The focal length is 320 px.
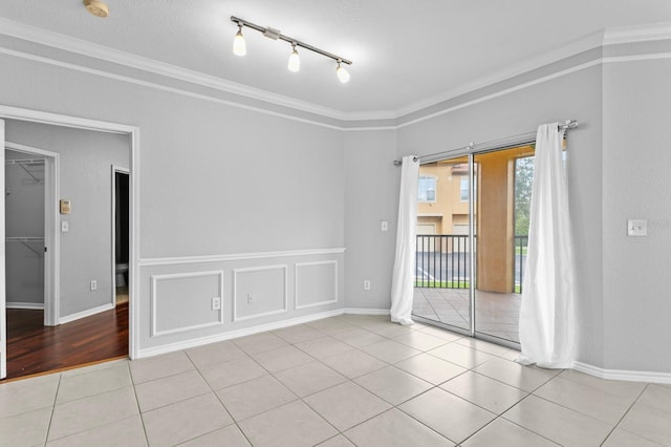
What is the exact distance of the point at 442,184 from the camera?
4.18m

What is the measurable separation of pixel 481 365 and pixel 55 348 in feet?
13.7

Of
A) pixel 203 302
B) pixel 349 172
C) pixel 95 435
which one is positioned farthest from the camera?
pixel 349 172

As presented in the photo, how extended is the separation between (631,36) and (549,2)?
3.03 ft

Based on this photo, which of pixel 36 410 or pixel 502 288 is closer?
pixel 36 410

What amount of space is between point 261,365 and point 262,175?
2077 mm

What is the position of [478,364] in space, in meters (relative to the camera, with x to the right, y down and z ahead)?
(1.30, 1.28, 2.95)

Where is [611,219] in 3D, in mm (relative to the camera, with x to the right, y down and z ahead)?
(2266, -30, 2658)

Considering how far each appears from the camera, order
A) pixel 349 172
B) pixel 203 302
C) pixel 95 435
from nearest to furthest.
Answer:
pixel 95 435, pixel 203 302, pixel 349 172

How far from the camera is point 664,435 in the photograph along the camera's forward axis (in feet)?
6.34

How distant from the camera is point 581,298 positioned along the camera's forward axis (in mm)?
2801

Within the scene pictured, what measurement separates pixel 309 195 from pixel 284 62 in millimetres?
1656

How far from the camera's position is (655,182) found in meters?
2.58

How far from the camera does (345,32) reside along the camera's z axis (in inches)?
103

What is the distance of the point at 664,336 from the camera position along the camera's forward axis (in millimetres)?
2557

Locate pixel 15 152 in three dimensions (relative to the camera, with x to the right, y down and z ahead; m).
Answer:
(-4.53, -1.00, 4.58)

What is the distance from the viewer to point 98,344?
11.2 ft

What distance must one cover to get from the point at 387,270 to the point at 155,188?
298cm

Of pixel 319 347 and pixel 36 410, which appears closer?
pixel 36 410

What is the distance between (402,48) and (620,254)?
251 cm

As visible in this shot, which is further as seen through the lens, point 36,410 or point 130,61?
point 130,61

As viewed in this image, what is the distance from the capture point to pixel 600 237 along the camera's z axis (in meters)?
2.69

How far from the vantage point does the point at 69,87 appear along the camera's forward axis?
9.05 ft
